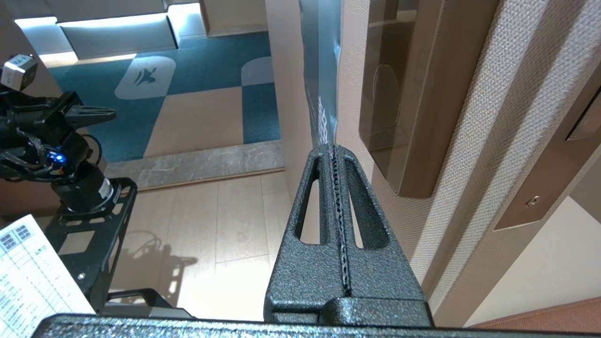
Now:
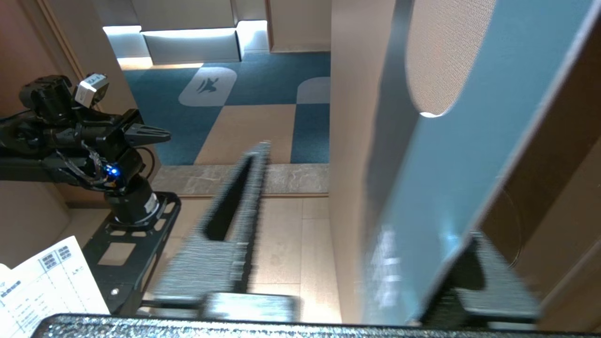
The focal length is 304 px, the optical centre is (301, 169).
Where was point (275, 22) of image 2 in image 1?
[209, 4]
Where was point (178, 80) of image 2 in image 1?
[110, 74]
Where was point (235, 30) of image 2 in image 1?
[166, 15]
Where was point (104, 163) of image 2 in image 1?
[47, 149]
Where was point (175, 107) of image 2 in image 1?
[113, 102]
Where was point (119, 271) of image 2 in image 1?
[81, 257]
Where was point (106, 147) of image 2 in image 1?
[46, 131]
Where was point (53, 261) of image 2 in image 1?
[12, 241]
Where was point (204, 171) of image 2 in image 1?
[155, 163]
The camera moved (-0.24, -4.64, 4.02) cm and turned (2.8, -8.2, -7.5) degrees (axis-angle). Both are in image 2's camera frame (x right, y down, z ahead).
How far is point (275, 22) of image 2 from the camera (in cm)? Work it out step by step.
Same point in image 1: (209, 4)
Lens distortion: small
With the camera's turn undone = (209, 4) rotated by (-2.8, 8.2, 7.5) degrees = (276, 20)
Shift in y = 20 - 22 = -2 px, too small to triangulate
Depth ≈ 293.0 cm
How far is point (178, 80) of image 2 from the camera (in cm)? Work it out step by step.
Same point in image 1: (110, 74)
Lens distortion: small
With the camera's turn undone = (110, 74) rotated by (-2.8, 8.2, 7.5) degrees = (180, 77)
Shift in y = 77 - 80 = -3 px, too small to triangulate
Depth ≈ 262.8 cm
